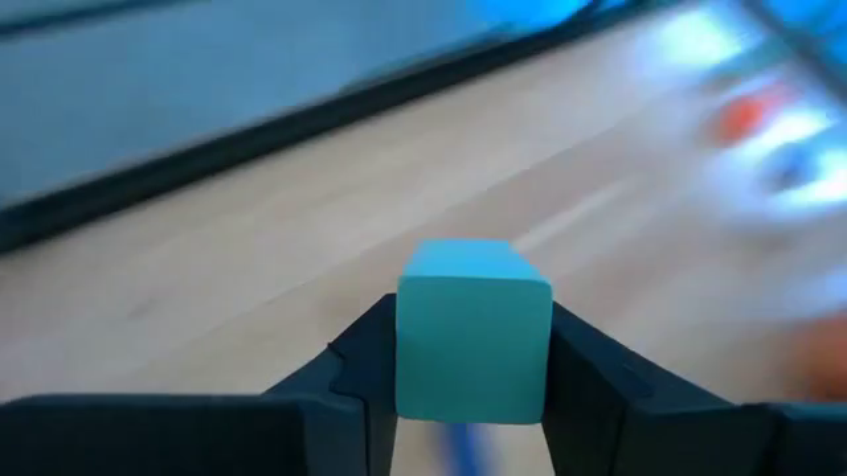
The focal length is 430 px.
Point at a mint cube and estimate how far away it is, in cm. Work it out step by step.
Location: (473, 347)
Endpoints: (396, 329), (550, 332)
Apparent size = √((550 − 396)² + (332 − 329)²) = 154 px
True size ≈ 3.0 cm
Distance from the camera = focal length × true size / apparent size = 430 × 3.0 / 154 = 8.4 cm
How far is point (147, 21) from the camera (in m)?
0.396
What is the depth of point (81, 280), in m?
0.262
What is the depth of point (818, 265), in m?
0.417
